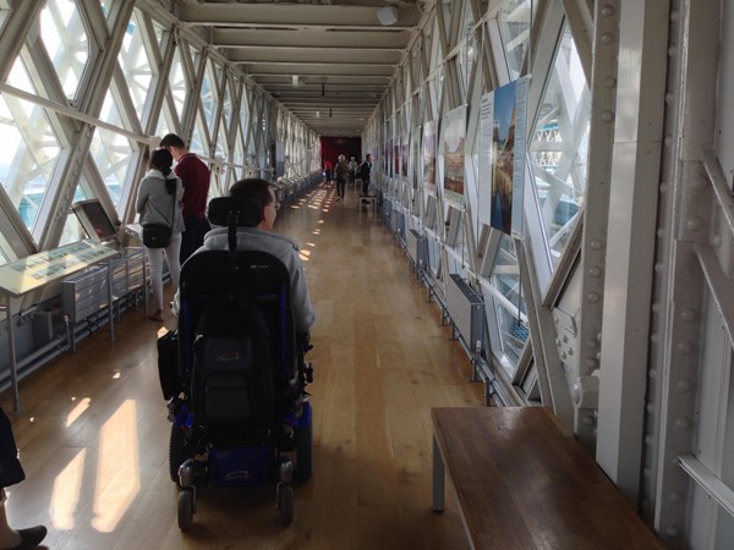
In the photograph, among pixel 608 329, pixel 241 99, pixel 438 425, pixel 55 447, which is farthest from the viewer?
pixel 241 99

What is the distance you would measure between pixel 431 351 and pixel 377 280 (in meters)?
2.80

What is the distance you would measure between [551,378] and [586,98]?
1121 millimetres

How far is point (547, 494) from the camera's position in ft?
6.30

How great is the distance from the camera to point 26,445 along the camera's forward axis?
3.28 metres

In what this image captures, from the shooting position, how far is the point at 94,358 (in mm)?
4668

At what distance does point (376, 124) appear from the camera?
19.7 meters

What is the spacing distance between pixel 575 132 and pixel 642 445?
143 cm

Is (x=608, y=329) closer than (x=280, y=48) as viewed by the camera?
Yes

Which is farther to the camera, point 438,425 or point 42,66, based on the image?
point 42,66

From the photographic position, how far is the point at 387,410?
3783 millimetres

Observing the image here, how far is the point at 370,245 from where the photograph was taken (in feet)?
34.8

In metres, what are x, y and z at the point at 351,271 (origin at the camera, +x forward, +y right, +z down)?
(8.15, -0.19, -0.04)

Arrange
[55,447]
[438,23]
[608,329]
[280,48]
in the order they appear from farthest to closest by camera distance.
[280,48], [438,23], [55,447], [608,329]

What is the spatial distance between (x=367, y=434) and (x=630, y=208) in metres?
2.03

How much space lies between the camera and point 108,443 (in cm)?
332

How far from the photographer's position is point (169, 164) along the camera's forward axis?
17.0ft

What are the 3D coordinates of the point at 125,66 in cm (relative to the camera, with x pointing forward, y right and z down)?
(668, -242, -209)

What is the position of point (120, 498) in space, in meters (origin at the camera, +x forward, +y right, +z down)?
(2.80, -1.04, 0.94)

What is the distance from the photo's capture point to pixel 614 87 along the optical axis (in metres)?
2.07

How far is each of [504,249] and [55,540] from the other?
2.92 metres

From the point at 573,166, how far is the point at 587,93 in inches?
14.6
